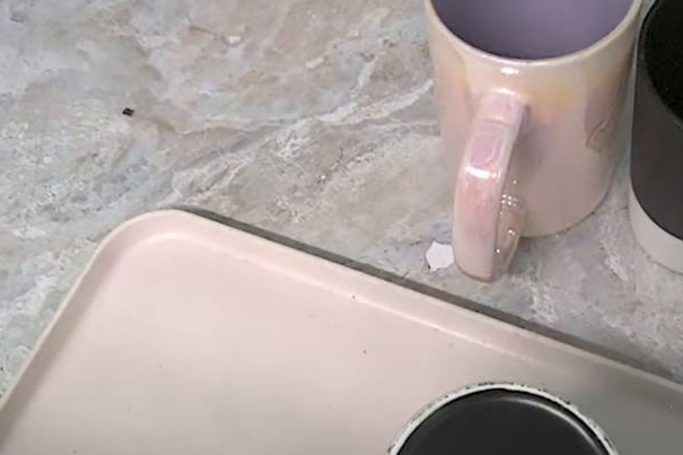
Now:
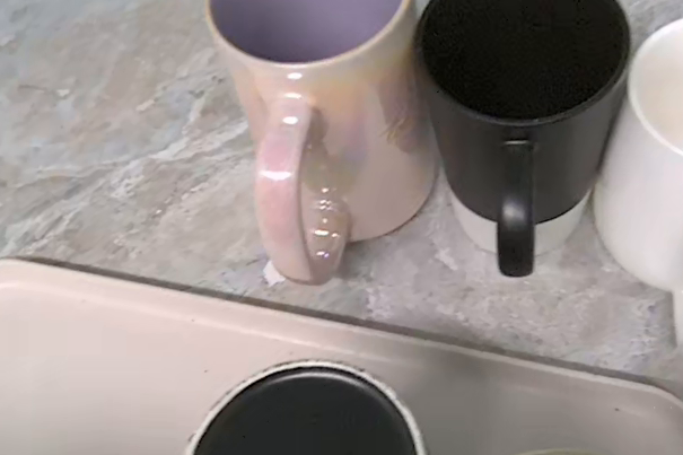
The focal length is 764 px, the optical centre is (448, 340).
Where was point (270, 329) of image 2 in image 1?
[432, 318]
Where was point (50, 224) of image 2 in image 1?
[215, 176]
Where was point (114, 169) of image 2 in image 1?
[281, 127]
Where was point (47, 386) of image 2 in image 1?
[207, 345]
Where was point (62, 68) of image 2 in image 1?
[233, 13]
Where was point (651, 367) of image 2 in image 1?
out of view
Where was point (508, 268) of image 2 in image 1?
out of view
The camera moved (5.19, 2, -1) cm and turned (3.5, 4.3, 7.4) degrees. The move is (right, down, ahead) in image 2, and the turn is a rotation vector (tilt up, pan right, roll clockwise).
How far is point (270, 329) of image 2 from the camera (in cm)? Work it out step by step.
Match in image 1: (432, 318)
Lens distortion: small
Corrected for the turn = (432, 318) rotated by (-3.5, -4.3, -7.4) degrees = (375, 371)
Disparity in x = 375 - 270 = 105 px
Pixels from centre = 375 - 448 = -73 px
Depth = (focal length * move right - pixels from centre * move ahead) / disparity = (764 * 5.19 - (-73) * (-1)) / 105 = (3965.16 - 73) / 105 = 3892.16 / 105 = 37.1 cm
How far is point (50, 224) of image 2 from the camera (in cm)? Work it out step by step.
Match in image 1: (215, 176)
Lens distortion: small, but non-square pixels can throw off triangulation
Depth: about 41.0 cm
